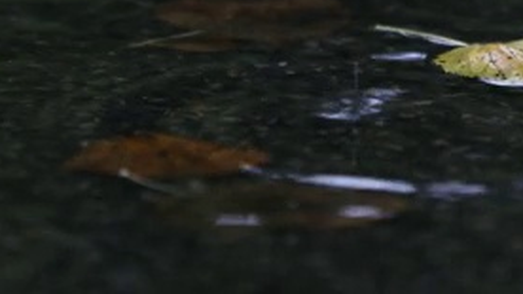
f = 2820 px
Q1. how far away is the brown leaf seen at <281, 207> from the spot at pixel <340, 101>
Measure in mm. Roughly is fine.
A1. 56 millimeters

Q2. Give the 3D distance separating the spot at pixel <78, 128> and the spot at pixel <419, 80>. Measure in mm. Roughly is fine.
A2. 73 millimeters

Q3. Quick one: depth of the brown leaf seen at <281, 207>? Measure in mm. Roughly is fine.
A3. 518 millimeters

